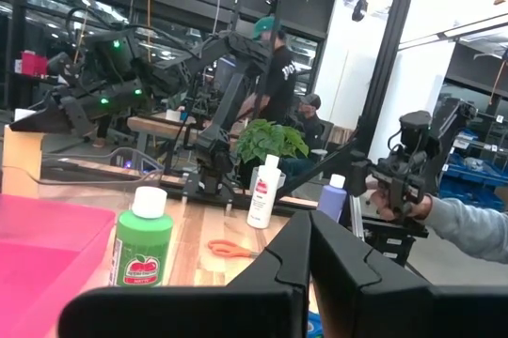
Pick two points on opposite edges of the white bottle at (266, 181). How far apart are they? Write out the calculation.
Real span ≈ 16.6 cm
Edge pixels: (255, 227), (273, 155)
Span in the image = √((273 − 255)² + (227 − 155)²) = 74 px
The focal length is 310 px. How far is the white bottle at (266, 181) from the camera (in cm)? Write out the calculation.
Distance from the camera = focal length × real span / span in the image = 310 × 16.6 / 74 = 69.5 cm
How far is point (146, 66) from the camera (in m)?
0.55
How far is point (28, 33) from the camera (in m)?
3.43
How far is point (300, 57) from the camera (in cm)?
419.3
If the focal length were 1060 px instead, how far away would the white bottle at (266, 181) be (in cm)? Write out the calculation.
Distance from the camera = focal length × real span / span in the image = 1060 × 16.6 / 74 = 237.8 cm
